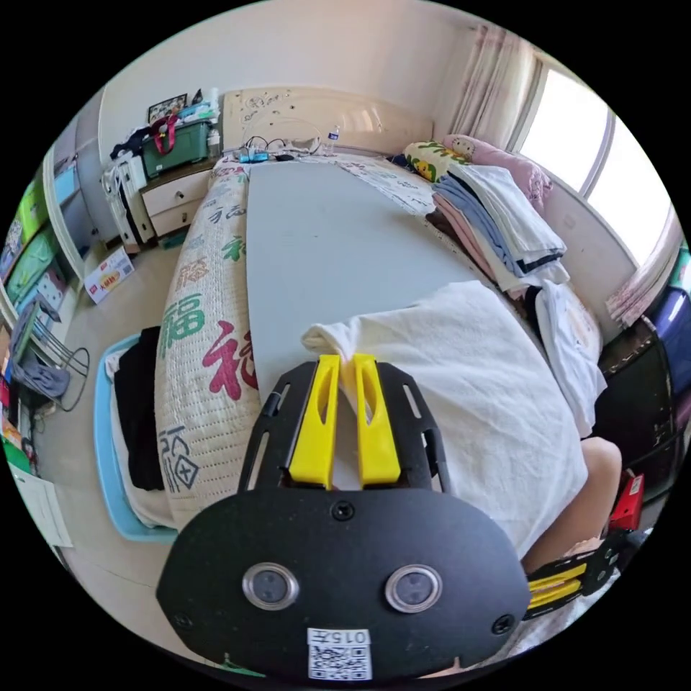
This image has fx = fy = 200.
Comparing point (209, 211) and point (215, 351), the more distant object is point (209, 211).
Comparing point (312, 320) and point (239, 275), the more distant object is point (239, 275).
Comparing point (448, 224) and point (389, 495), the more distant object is point (448, 224).
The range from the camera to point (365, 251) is 30.7 centimeters.
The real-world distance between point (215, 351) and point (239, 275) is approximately 13.5 centimeters.
